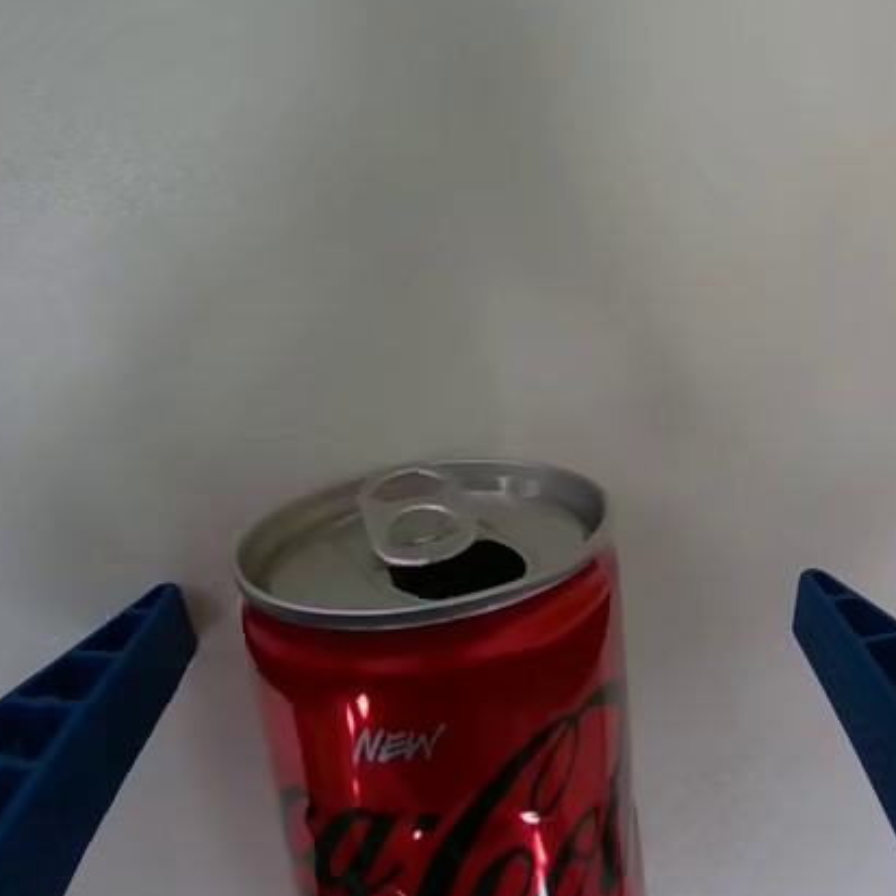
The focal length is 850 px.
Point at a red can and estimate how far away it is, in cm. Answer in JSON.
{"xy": [458, 747], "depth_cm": 9.6}
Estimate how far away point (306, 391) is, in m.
0.138
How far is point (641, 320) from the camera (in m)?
0.150
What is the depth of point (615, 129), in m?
0.144
